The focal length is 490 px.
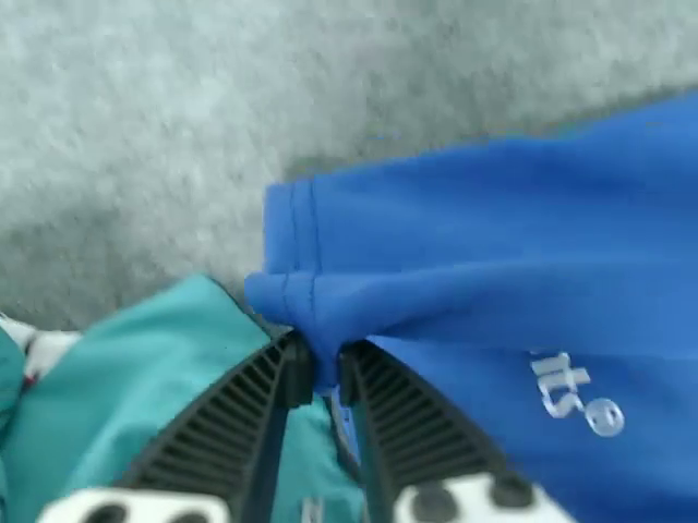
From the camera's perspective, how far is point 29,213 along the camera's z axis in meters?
0.221

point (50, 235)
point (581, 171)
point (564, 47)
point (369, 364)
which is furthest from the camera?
point (50, 235)

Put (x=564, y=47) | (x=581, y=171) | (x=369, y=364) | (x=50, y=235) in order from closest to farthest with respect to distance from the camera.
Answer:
1. (x=369, y=364)
2. (x=581, y=171)
3. (x=564, y=47)
4. (x=50, y=235)

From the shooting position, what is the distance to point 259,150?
207 millimetres

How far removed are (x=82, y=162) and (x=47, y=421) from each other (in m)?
0.109

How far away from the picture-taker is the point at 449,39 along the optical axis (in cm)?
19.6

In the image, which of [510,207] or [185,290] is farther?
[185,290]

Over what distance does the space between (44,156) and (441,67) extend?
17.6 cm

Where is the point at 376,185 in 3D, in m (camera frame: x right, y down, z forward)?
(0.010, -0.028, 0.176)

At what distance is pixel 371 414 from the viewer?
0.099 meters

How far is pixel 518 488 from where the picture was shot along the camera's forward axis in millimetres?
75

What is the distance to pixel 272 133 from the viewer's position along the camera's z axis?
0.206 metres

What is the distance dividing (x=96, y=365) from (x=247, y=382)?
0.104 meters

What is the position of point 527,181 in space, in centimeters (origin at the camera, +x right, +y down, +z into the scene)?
(6.3, -2.8, 17.2)

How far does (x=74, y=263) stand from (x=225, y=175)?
0.079m

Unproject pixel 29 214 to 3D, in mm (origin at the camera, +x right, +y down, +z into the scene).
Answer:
(-142, -22, 221)

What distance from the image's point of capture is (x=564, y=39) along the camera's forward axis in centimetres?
19.1

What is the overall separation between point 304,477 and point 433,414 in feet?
0.380

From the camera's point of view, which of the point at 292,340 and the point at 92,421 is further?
the point at 92,421

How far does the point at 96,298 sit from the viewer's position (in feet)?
0.718

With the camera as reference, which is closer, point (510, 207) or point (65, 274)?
point (510, 207)

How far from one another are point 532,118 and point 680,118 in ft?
0.160

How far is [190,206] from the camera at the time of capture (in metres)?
0.212
